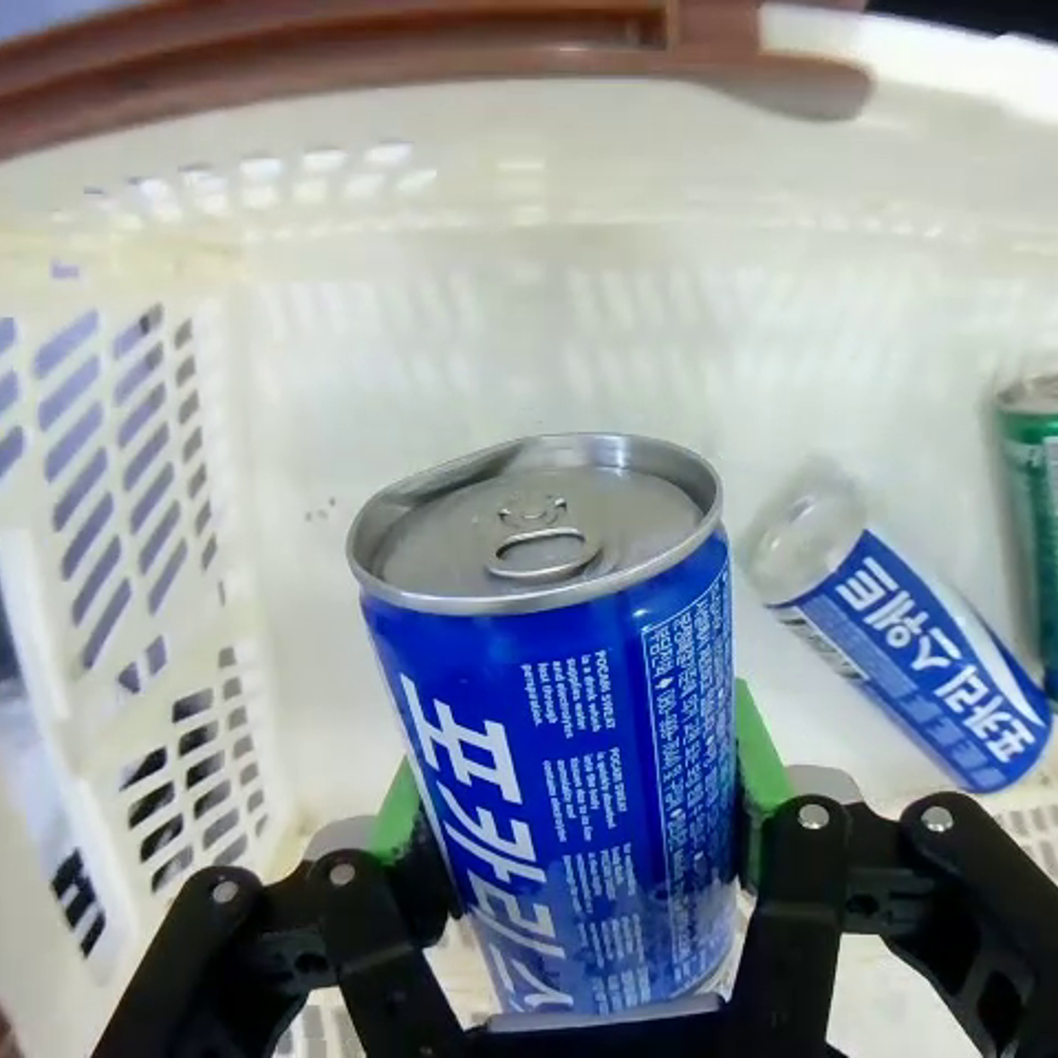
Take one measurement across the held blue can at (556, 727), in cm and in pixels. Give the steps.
Actual span: about 4.8 cm
Edges: (410, 761), (735, 687)
Apparent span = sqrt((735 - 410)^2 + (761 - 687)^2) = 333 px
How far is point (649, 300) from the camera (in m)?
0.262
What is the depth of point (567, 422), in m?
0.275
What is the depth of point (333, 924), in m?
0.094
